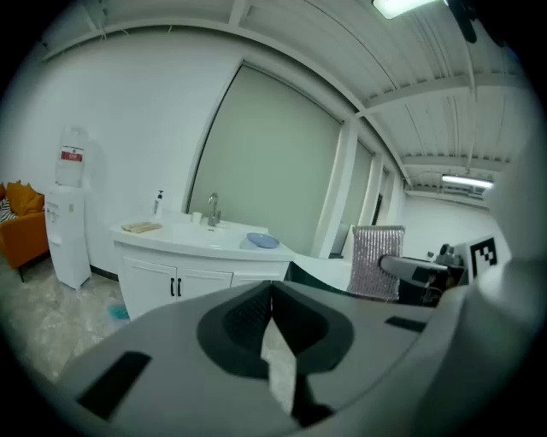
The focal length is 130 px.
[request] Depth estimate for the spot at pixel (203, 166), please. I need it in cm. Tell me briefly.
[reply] Depth: 100.7 centimeters.
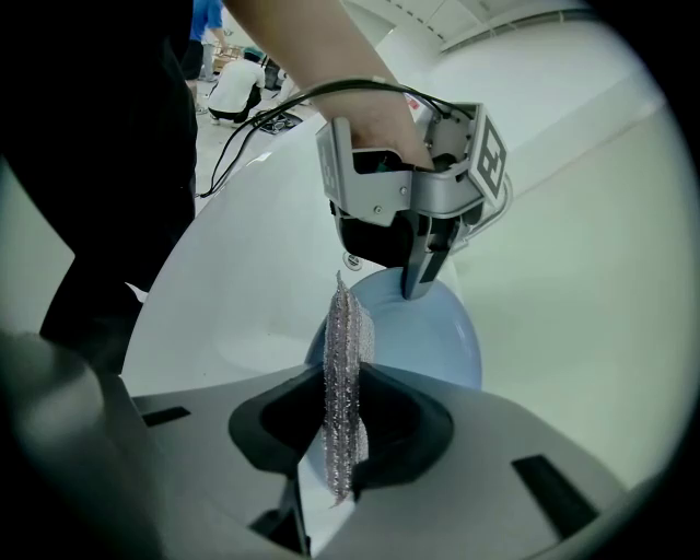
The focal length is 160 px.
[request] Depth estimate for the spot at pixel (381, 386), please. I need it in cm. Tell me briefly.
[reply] Depth: 7.5 centimeters.
